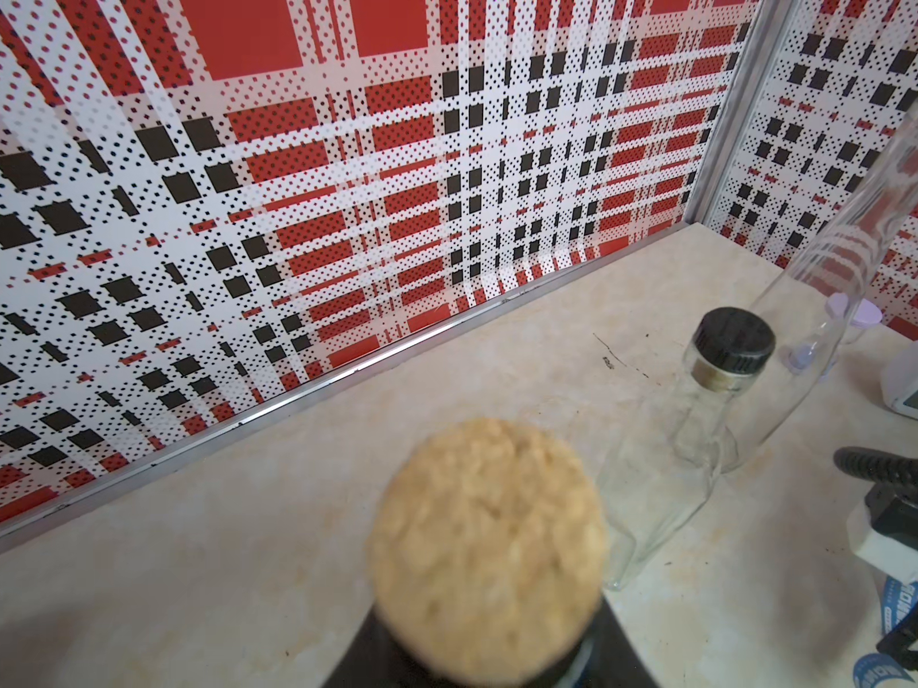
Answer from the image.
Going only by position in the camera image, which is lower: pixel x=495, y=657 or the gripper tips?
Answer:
pixel x=495, y=657
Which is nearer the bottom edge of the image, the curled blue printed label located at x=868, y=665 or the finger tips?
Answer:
the curled blue printed label located at x=868, y=665
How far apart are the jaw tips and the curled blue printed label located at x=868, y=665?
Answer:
13.0in
